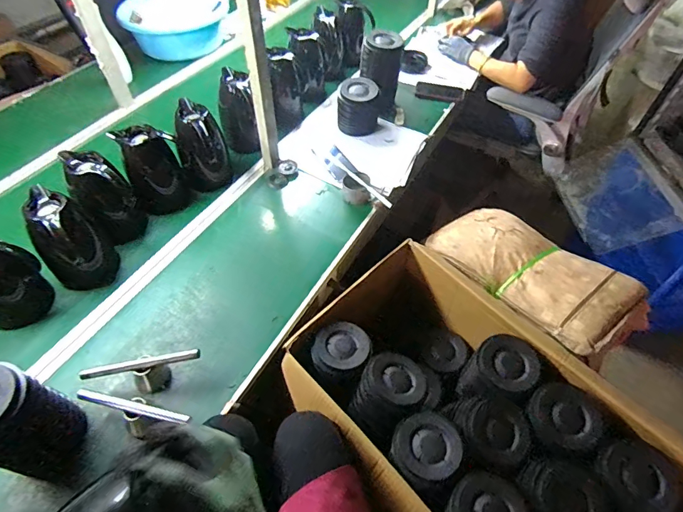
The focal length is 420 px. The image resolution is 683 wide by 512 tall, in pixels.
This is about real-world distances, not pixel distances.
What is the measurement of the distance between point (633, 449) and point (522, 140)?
137.9 centimetres

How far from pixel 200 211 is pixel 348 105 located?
21.22 inches

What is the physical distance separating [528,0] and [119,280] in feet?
5.115

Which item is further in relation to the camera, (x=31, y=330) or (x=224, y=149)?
(x=224, y=149)

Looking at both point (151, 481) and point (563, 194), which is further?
point (563, 194)

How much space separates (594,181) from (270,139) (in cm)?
112.6

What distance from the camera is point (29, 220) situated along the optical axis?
775 mm

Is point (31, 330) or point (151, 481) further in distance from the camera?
point (31, 330)

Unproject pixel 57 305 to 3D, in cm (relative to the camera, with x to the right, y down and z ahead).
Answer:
(-62.3, 10.8, 91.7)

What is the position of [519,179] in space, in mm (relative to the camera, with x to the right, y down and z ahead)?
(811, -349, 1903)

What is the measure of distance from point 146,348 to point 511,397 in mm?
720

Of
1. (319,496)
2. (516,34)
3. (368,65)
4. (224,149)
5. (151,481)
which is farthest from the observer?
(516,34)

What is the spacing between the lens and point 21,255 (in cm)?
83.0

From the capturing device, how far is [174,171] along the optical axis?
1055mm

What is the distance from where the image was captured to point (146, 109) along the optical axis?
142.9cm

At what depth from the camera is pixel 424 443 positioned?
28.70 inches

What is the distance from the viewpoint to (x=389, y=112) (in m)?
1.362

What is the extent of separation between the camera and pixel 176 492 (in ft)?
1.029

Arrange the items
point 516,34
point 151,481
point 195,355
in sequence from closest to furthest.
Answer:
point 151,481 < point 195,355 < point 516,34

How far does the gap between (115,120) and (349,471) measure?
4.112ft

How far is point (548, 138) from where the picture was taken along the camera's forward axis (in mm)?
1556

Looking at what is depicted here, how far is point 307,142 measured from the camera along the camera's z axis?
1.246 m

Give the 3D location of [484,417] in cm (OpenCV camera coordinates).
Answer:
(25.7, 29.2, 75.3)
